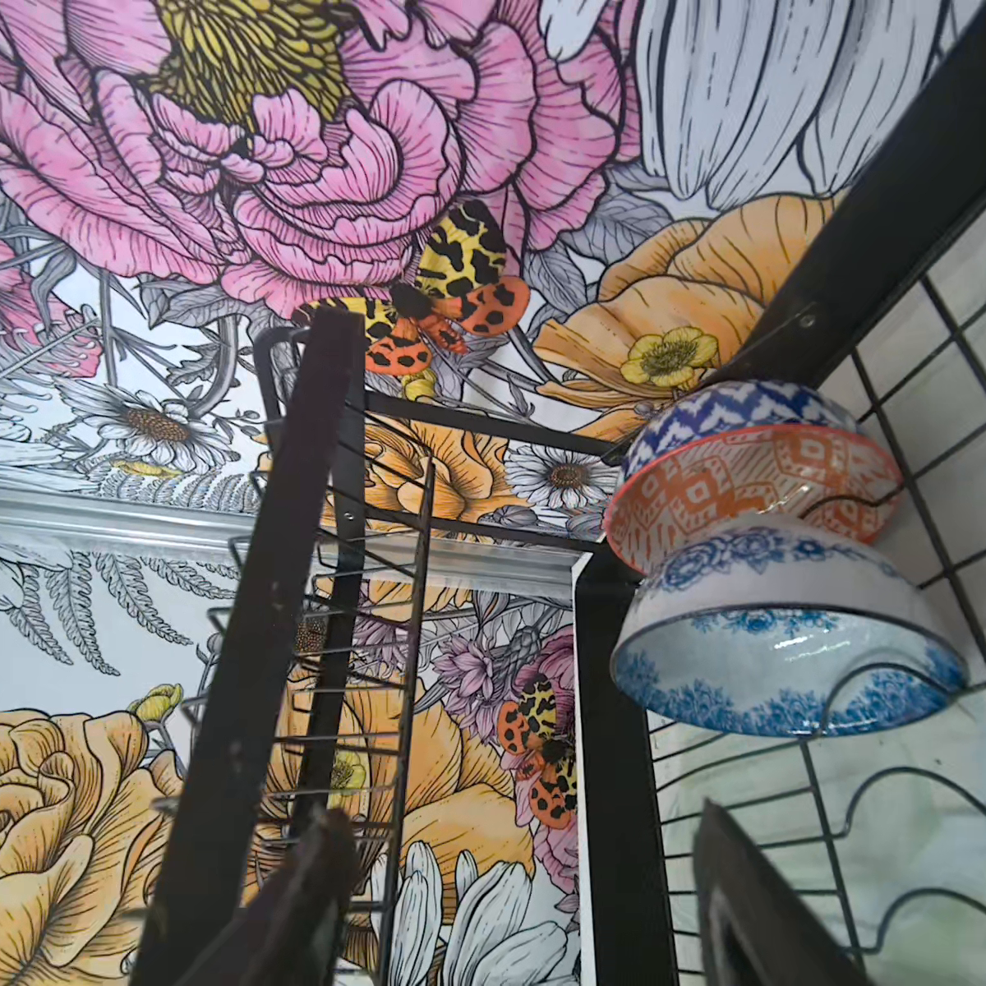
Move the end effector until it points at the orange-white bowl seen at x=748, y=495 — how far in each direction, sideways and vertical? A rough figure will do. Answer: Right by 8 centimetres, up by 0 centimetres.
How big is the gap between the gripper tips and the blue-white floral bowl seen at x=789, y=651? A rough figure will do. Answer: About 21 centimetres.
Tell me how far into the scene the orange-white bowl seen at x=748, y=495 sits, measured from the camera. A rough figure will do. Answer: About 20 centimetres.
